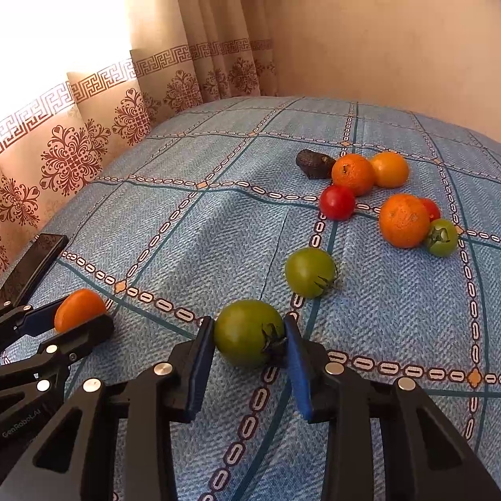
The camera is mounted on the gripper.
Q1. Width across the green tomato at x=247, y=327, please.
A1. ~2.9 cm.

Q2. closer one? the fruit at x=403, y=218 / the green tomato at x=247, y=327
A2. The green tomato.

